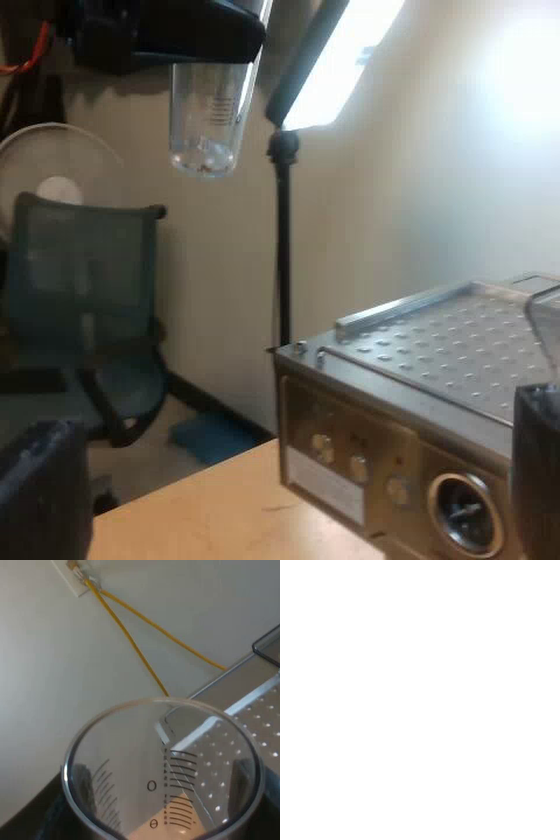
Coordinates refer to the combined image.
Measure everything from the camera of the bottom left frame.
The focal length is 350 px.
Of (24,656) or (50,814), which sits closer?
(50,814)

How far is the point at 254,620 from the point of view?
1.24 metres

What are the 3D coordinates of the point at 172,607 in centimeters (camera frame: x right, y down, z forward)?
(10.3, -29.3, 112.7)

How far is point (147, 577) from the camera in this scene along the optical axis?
3.492 ft

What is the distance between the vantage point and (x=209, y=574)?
1119mm

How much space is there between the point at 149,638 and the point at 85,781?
1.06m

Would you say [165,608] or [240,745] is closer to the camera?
[240,745]

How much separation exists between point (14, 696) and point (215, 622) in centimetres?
69.0

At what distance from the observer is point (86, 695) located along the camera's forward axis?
45.90 inches

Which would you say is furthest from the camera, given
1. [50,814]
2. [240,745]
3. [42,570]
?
[42,570]

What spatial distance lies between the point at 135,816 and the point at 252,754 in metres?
0.06

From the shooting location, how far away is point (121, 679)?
117.9 centimetres

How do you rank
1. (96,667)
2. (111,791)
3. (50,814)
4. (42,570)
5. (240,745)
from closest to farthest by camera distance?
(50,814)
(240,745)
(111,791)
(42,570)
(96,667)

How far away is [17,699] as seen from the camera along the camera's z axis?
3.612 feet

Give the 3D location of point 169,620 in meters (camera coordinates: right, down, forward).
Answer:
(0.097, -0.256, 1.144)

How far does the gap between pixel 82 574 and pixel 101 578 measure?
5.9cm

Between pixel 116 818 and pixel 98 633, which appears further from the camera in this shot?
pixel 98 633

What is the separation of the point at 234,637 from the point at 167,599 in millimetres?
297

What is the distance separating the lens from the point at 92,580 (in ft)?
3.34

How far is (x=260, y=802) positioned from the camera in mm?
90

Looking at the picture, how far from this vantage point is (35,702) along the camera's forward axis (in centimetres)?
112.2

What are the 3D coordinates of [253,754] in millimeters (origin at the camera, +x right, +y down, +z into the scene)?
(33, 16, 102)

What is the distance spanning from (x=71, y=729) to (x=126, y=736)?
3.637ft
